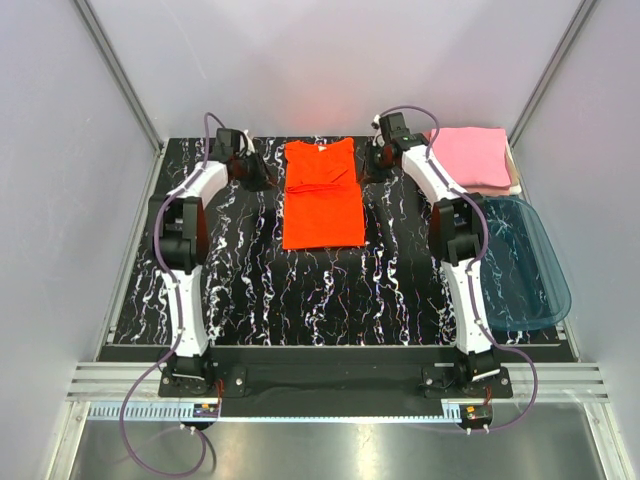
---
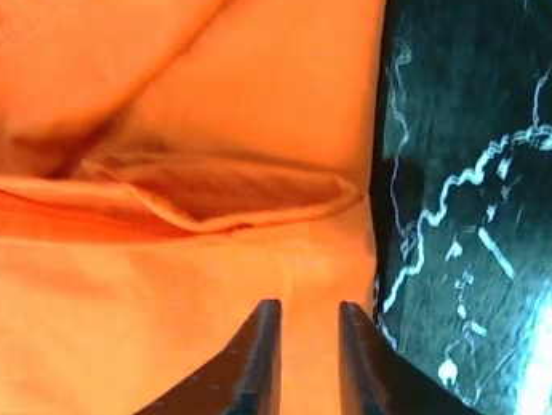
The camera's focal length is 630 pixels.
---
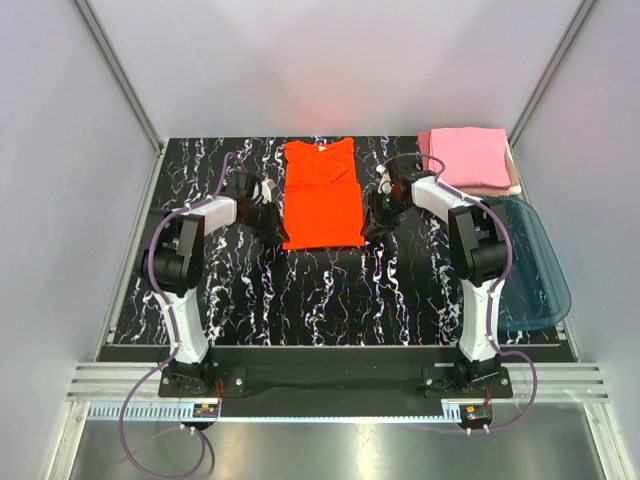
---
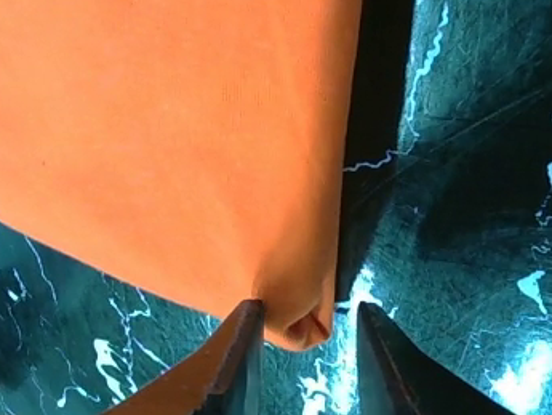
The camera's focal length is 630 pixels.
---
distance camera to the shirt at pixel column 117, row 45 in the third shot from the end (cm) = 20.5
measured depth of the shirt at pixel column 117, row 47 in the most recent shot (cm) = 14.5
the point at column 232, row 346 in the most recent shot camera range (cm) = 11.0
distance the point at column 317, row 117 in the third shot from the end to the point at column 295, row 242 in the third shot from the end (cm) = 3.8
